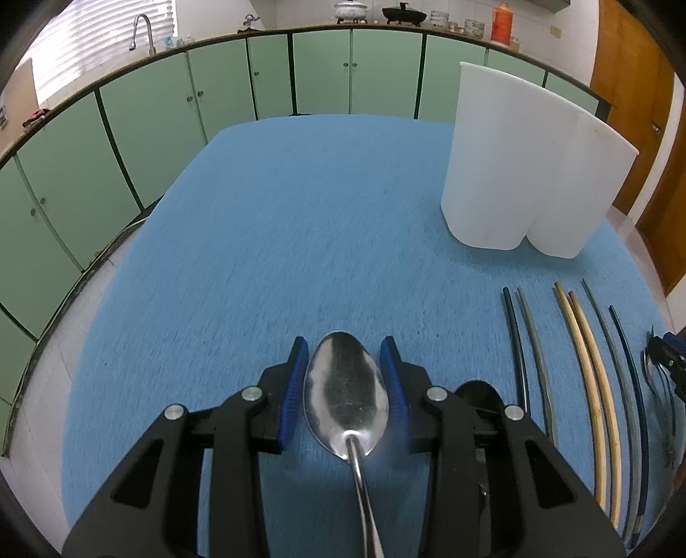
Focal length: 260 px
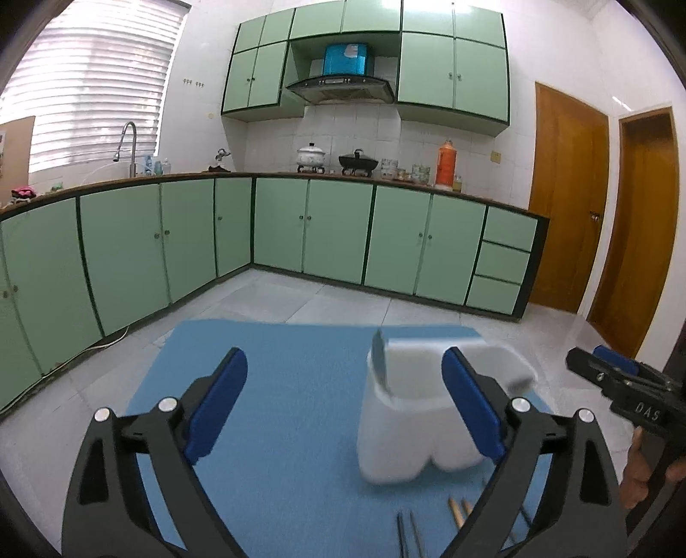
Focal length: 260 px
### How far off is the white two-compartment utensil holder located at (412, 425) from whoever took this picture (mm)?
154 millimetres

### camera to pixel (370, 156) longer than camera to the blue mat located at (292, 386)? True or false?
true

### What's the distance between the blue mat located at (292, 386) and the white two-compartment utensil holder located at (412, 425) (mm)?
187 millimetres

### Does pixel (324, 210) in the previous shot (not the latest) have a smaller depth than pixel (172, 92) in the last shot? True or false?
true

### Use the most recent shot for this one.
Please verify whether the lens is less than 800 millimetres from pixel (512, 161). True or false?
false

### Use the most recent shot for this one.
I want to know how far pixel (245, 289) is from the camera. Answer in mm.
1692 millimetres

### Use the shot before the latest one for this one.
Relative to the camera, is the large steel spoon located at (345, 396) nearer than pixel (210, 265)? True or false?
true

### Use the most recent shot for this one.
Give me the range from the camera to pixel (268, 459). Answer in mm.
203 millimetres

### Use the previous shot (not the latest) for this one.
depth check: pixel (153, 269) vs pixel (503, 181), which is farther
pixel (153, 269)

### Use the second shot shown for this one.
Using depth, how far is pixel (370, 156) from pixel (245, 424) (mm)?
2118 millimetres

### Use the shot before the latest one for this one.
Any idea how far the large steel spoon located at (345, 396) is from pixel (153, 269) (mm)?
170 millimetres

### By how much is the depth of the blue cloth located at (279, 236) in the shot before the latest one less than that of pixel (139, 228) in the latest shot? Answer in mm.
781 millimetres

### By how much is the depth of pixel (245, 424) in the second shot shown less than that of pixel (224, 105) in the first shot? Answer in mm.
844 millimetres

